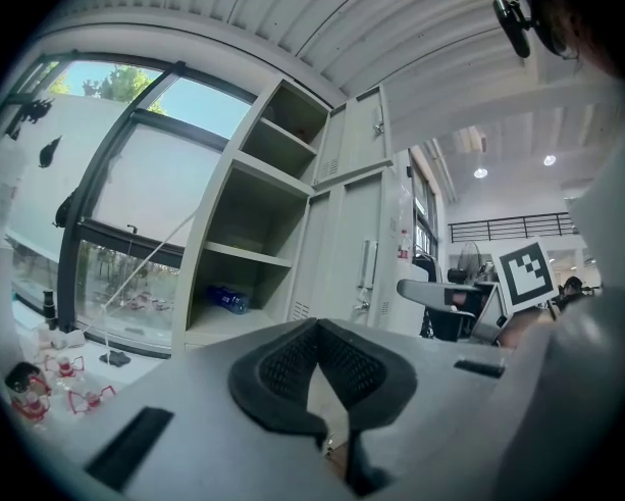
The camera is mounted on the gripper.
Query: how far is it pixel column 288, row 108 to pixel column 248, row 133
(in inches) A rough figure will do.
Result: approx. 14 in
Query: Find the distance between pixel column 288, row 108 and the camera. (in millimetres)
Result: approx. 536 mm
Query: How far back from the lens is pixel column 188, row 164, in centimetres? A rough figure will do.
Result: approx. 80 cm
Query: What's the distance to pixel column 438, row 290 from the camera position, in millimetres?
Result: approx. 147 mm
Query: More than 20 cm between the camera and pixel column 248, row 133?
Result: yes
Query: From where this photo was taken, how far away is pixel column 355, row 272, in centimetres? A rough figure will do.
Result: approx. 29 cm
